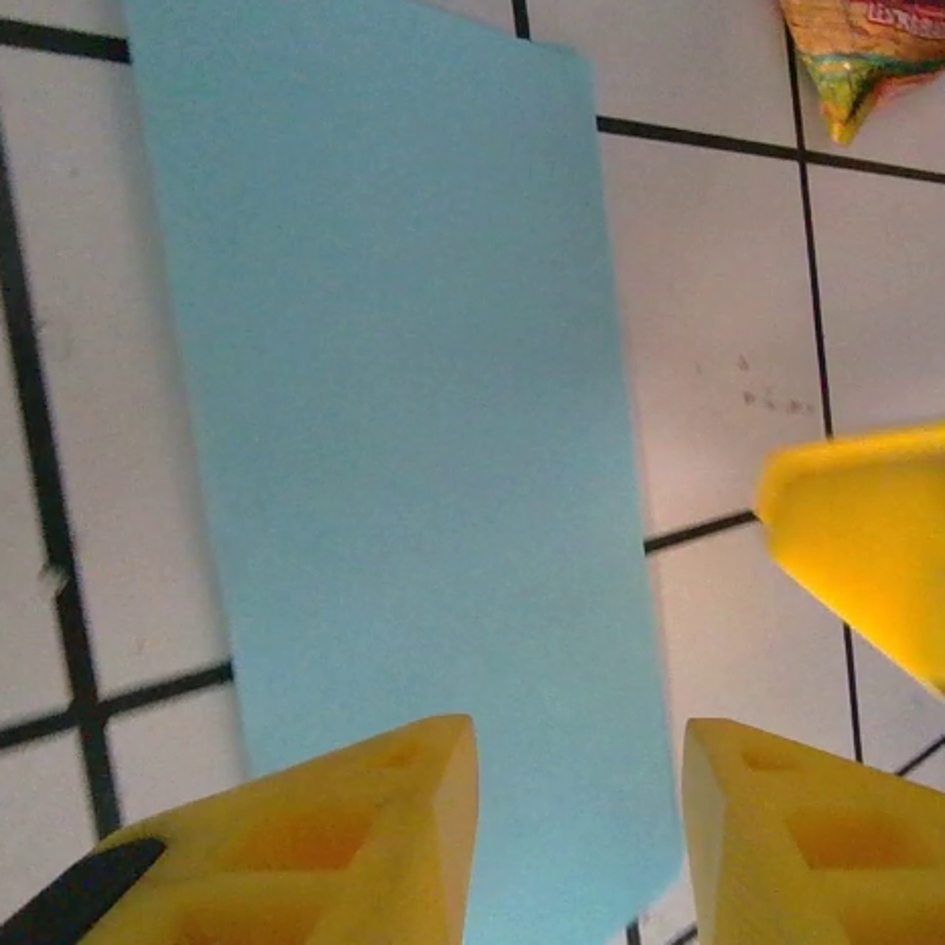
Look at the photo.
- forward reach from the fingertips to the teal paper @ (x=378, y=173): 0.090 metres.
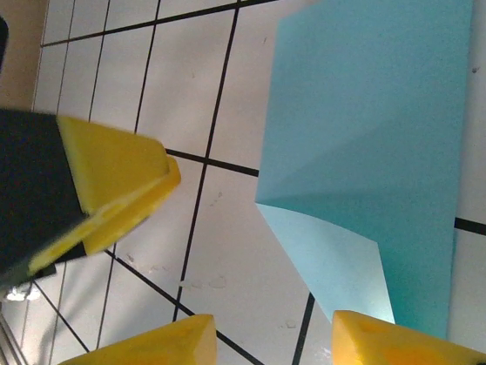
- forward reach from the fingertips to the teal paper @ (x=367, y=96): 0.092 metres.
